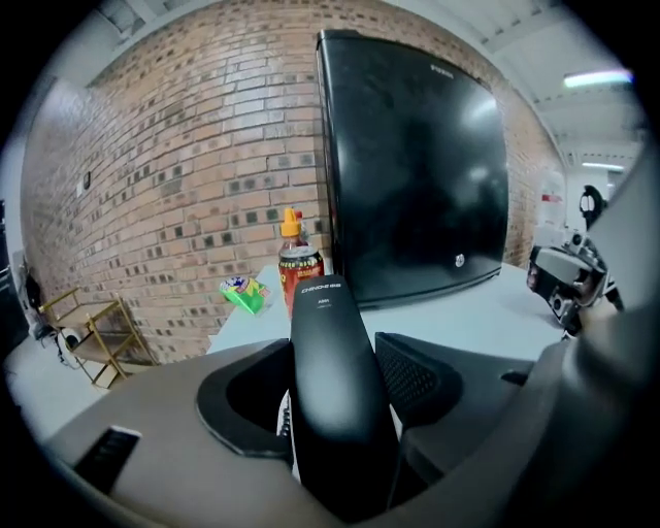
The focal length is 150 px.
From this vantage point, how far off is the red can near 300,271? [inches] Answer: 8.2 inches.
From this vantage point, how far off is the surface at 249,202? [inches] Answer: 19.6 inches.
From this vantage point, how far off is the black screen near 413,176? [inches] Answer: 7.5 inches.
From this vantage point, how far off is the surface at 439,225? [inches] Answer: 8.5 inches.
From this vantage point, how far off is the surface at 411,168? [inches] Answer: 7.3 inches.
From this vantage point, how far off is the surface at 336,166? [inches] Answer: 7.2 inches.
